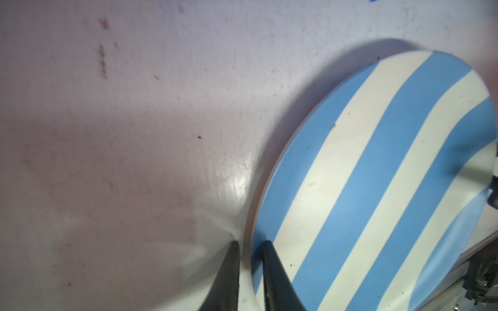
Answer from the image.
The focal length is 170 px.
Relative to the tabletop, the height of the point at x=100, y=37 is 0.0 cm.
